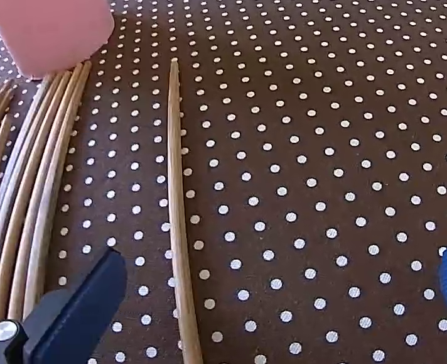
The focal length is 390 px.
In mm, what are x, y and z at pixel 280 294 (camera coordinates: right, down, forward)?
(18, 39, 128)

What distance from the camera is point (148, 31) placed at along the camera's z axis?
0.244m

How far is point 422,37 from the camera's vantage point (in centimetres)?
19.0

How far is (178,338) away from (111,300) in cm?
3.2

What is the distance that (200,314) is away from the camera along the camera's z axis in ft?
0.427

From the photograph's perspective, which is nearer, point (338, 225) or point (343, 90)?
point (338, 225)

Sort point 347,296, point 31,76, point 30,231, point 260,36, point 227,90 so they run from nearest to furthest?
point 347,296, point 30,231, point 227,90, point 260,36, point 31,76

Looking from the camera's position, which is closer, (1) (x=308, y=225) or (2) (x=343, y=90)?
(1) (x=308, y=225)

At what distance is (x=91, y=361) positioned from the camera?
0.415 feet

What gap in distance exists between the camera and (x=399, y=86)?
0.172 m

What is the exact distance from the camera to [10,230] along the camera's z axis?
0.162 meters

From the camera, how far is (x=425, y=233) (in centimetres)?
12.8

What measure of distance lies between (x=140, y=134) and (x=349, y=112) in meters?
0.101

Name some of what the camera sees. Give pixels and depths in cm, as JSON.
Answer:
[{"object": "brown polka-dot cloth", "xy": [376, 127], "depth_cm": 16.0}]

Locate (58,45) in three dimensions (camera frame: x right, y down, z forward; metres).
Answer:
(-0.109, -0.084, 0.223)

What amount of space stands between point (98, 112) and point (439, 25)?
207 millimetres

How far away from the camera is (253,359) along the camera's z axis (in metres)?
0.117
